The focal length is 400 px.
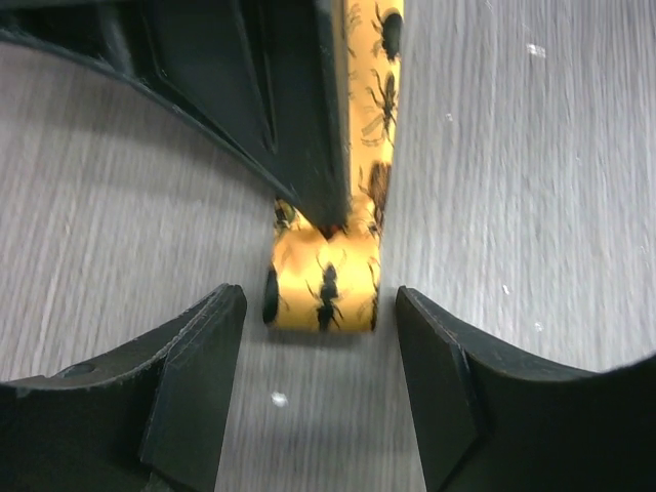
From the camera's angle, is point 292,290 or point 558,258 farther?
point 558,258

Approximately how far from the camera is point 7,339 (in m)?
0.15

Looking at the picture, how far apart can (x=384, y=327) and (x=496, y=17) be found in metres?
0.15

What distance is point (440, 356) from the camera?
9.9 centimetres

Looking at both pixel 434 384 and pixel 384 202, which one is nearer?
pixel 434 384

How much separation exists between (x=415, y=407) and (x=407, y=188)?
8.4cm

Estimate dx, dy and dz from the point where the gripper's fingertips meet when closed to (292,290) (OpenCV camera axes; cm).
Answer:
(-0.8, -0.4, -1.8)

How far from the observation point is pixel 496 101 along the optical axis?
0.572ft

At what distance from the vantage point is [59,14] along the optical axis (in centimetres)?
11.0

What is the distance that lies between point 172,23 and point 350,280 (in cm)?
8.9

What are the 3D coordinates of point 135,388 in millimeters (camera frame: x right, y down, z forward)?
(-32, 23, 66)

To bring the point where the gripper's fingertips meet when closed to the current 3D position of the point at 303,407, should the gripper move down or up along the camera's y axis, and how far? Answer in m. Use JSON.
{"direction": "down", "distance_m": 0.040}

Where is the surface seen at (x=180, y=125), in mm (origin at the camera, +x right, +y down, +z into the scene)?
(-62, -52, 169)

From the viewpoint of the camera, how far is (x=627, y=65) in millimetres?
180

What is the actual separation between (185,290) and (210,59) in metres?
0.08

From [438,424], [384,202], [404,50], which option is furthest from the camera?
[404,50]

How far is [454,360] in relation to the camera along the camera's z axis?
0.09 m

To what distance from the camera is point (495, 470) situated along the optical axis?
72 millimetres

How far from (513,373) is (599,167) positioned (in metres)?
0.14

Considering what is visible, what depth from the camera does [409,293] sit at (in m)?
0.14

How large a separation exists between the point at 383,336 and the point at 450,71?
11.9 cm

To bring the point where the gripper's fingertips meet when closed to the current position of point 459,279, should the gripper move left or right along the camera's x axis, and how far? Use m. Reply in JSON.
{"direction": "right", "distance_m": 0.054}

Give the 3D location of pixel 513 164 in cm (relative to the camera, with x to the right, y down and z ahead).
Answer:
(7.7, -3.5, 16.8)

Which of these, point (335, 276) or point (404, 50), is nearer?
point (335, 276)

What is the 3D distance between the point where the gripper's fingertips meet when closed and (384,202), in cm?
4.4

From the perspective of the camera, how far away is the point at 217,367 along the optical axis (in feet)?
0.38

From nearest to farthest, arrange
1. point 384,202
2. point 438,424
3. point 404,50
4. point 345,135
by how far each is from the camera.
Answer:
1. point 438,424
2. point 345,135
3. point 384,202
4. point 404,50
